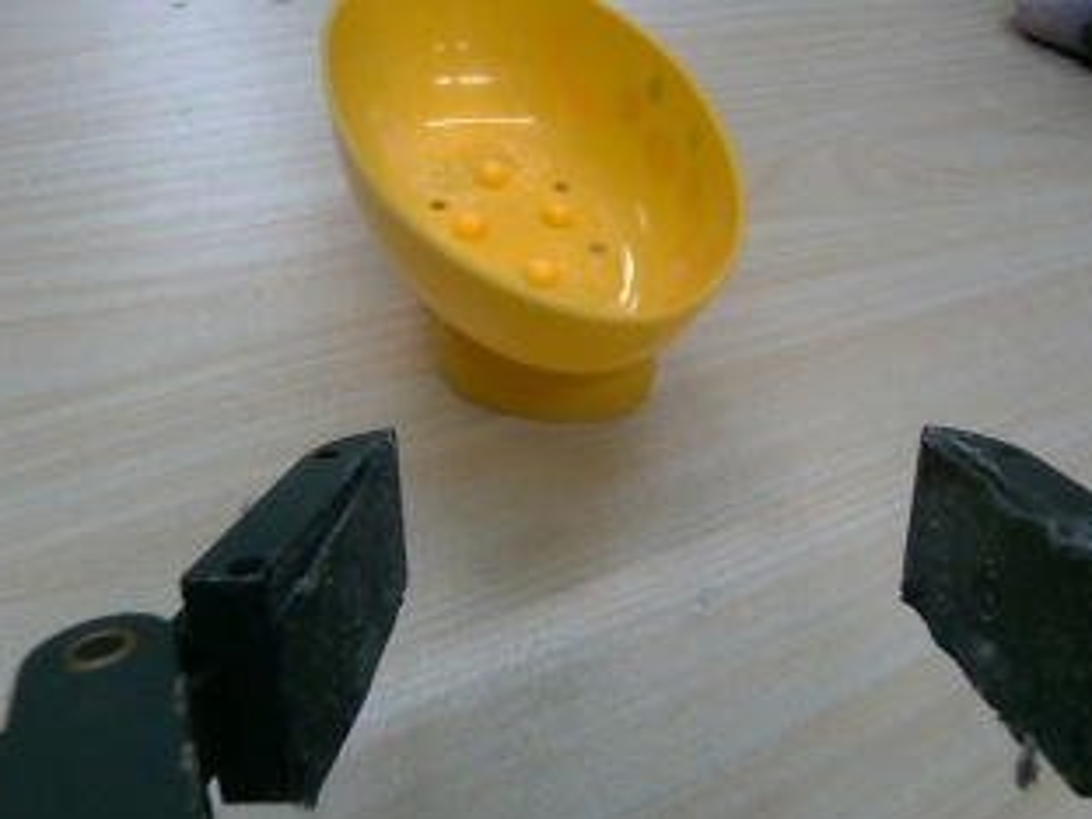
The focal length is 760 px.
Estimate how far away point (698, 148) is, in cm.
16.5
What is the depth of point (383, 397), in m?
0.172
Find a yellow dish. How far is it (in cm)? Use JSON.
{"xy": [540, 155], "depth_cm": 19.1}
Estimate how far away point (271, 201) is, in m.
0.204
